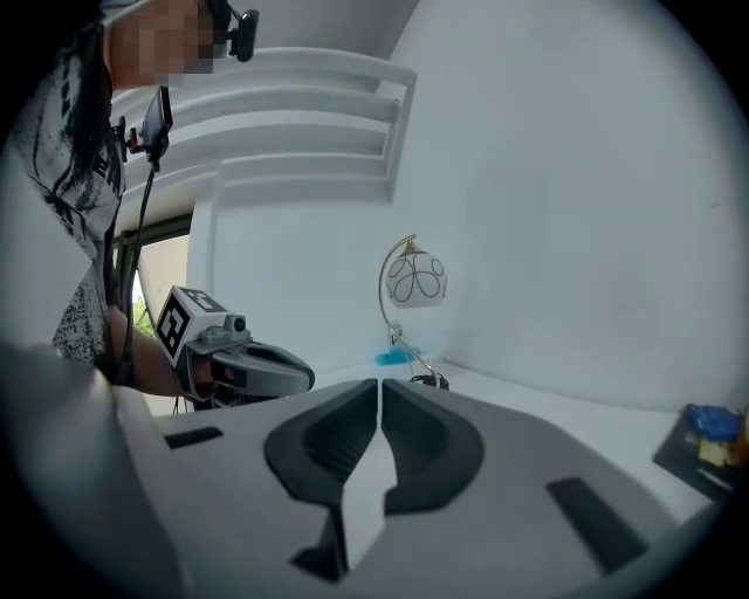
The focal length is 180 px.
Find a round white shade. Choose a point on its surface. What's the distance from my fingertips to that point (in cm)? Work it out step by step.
Where the fingertips would meet: at (366, 380), depth ≈ 10.7 cm
Round white shade: at (414, 277), depth ≈ 32.3 cm
Forward = object depth − fingertip depth = 32.3 − 10.7 = 21.6 cm
Right of the fingertips ≈ 7.6 cm
Down from the fingertips ≈ -8.9 cm
Straight-line distance = √(forward² + right² + down²) = √(21.6² + 7.6² + (-8.9)²) = 24.6 cm
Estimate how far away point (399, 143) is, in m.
0.707
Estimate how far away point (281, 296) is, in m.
0.700
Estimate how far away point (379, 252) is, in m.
0.868
